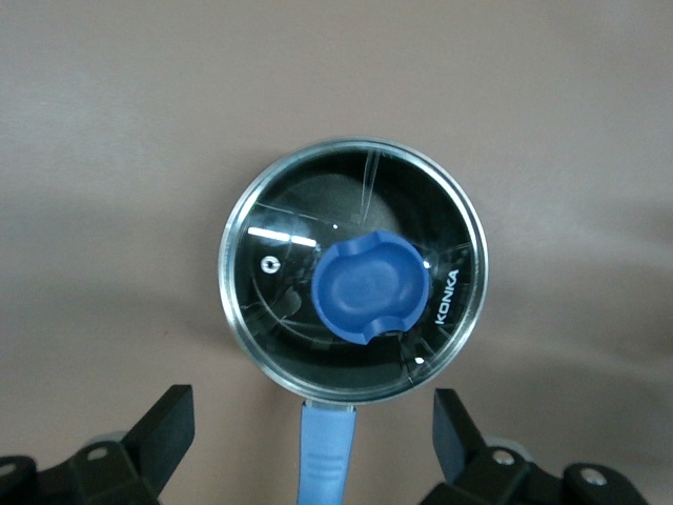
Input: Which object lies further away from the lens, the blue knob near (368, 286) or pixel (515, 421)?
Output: pixel (515, 421)
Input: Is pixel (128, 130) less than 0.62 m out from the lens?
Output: yes
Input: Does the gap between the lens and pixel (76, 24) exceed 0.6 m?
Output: no
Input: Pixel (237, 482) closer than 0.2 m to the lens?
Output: no
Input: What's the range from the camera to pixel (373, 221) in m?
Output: 0.33
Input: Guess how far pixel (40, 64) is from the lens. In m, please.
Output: 0.31
